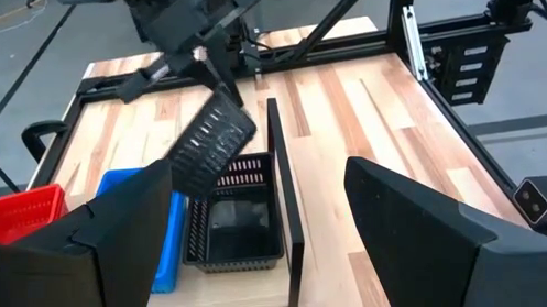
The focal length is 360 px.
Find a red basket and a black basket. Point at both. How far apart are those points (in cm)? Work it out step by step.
Red basket: pixel (12, 215), depth ≈ 51.0 cm
Black basket: pixel (239, 245), depth ≈ 46.4 cm
Difference in the image plane ≈ 32.6 cm
Depth difference = 51.0 - 46.4 = 4.6 cm
Total distance = √(difference in the image plane² + depth difference²) = √(32.6² + 4.6²) = 32.9 cm
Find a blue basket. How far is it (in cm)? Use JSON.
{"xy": [168, 267], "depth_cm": 39.9}
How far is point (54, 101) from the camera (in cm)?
245.0
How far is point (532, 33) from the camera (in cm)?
212.0
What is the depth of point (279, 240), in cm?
45.0
